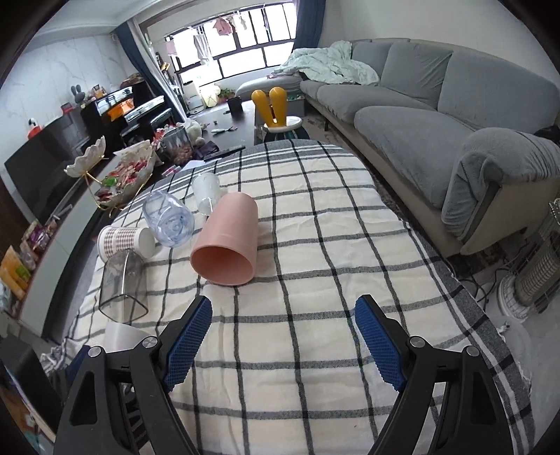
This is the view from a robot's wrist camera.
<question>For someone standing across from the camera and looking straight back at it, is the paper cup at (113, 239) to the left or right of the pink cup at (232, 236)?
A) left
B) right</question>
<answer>B)</answer>
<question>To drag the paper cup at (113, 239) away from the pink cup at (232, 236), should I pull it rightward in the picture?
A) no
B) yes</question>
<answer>A)</answer>
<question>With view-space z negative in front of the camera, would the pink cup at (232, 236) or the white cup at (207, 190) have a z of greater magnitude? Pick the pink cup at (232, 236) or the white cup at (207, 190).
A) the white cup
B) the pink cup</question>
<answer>A)</answer>
